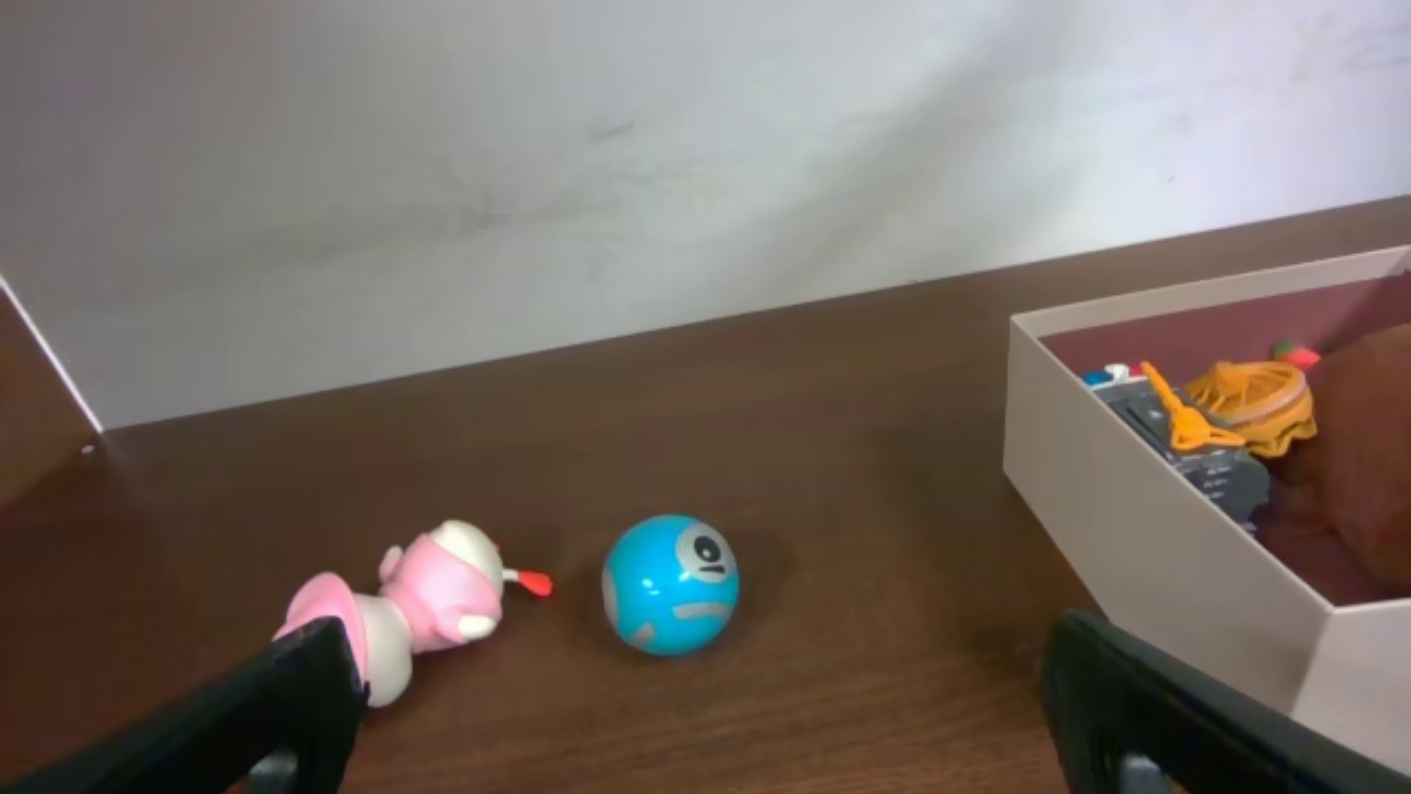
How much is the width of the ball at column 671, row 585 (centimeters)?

5.7 centimeters

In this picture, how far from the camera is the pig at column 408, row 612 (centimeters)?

32.0 centimeters

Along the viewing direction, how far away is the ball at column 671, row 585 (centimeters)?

28.6 centimeters

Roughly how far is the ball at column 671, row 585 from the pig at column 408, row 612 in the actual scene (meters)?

0.126 meters

